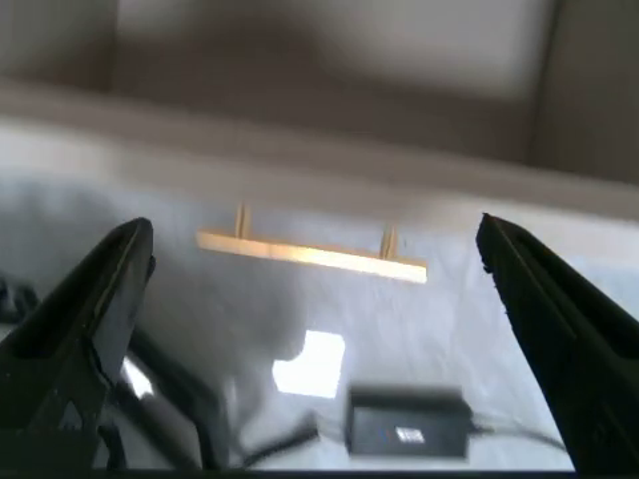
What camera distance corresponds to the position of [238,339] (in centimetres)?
71.1

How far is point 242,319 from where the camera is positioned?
706 millimetres

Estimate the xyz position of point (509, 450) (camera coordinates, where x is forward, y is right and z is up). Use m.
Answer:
(0.786, 0.330, -0.370)

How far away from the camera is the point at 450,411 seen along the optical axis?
71.9 centimetres

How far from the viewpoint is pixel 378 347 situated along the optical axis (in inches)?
28.60

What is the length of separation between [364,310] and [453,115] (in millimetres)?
421

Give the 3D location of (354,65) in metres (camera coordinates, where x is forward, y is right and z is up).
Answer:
(0.338, 0.027, 0.134)

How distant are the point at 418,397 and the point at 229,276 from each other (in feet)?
1.22

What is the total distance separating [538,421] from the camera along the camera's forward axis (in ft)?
2.54

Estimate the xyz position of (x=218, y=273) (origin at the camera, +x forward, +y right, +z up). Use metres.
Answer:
(0.694, -0.163, -0.055)

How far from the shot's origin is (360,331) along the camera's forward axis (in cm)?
71.9

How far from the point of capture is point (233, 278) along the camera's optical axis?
69.8cm

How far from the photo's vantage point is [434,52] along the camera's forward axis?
33.8cm

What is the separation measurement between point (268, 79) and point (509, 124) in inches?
7.58

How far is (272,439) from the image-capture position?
29.77 inches

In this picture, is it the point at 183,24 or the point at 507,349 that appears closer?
the point at 183,24

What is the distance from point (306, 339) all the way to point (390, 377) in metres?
0.15

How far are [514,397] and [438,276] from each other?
0.25 meters

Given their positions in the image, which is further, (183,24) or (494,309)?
(494,309)

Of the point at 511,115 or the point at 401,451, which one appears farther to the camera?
the point at 401,451

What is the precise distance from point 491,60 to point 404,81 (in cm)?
6.7
